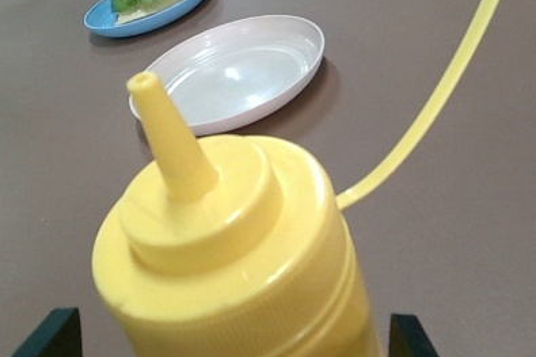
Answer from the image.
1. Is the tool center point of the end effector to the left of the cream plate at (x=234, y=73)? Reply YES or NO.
NO
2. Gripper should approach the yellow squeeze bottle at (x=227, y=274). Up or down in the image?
up
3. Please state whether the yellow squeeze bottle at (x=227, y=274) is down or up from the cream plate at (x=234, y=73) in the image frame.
down
